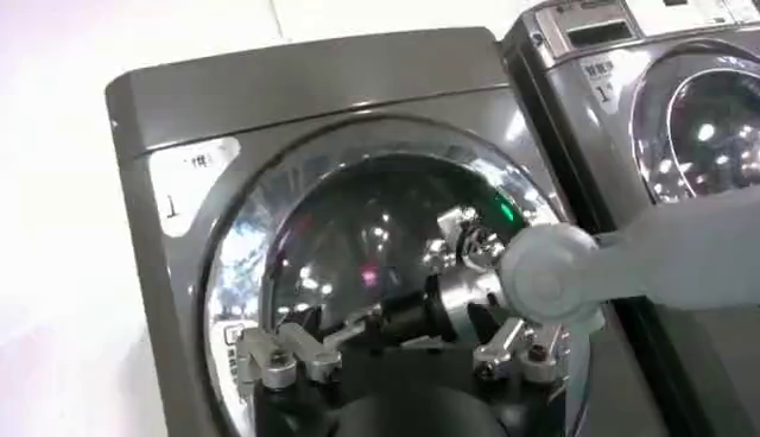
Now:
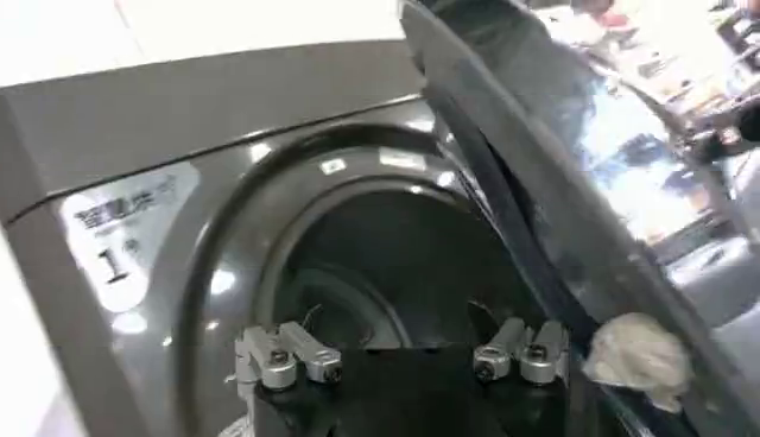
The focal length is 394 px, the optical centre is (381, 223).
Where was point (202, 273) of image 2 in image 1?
[227, 222]
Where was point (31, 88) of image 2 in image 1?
[147, 72]
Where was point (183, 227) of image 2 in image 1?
[223, 185]
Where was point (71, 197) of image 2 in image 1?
[159, 153]
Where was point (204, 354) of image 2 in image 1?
[217, 278]
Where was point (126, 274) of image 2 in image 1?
[179, 213]
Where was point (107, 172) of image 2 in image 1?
[181, 138]
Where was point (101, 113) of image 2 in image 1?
[186, 93]
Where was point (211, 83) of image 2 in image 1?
[269, 71]
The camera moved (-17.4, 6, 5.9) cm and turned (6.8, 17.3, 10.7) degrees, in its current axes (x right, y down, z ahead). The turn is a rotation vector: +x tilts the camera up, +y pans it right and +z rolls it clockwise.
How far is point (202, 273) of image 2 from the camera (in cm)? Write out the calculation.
Same point in image 1: (227, 222)
Lens distortion: small
Corrected for the turn = (227, 222) rotated by (-6.8, -17.3, -10.7) degrees = (71, 321)
Shift in x = 71 − 202 = -131 px
Pixels from centre = 71 − 381 = -310 px
Depth = (focal length × move right − pixels from centre × move ahead) ÷ shift = (394 × (-17.4) − (-310) × 5.9) ÷ (-131) = (-6855.6 − (-1829)) ÷ (-131) = -5026.6 ÷ (-131) = 38.4 cm
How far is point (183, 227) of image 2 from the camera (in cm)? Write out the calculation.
Same point in image 1: (223, 185)
Lens distortion: small
Corrected for the turn = (223, 185) rotated by (-6.8, -17.3, -10.7) degrees = (60, 278)
Shift in x = 60 − 183 = -123 px
Pixels from centre = 60 − 381 = -321 px
Depth = (focal length × move right − pixels from centre × move ahead) ÷ shift = (394 × (-17.4) − (-321) × 5.9) ÷ (-123) = (-6855.6 − (-1893.9)) ÷ (-123) = -4961.7 ÷ (-123) = 40.3 cm
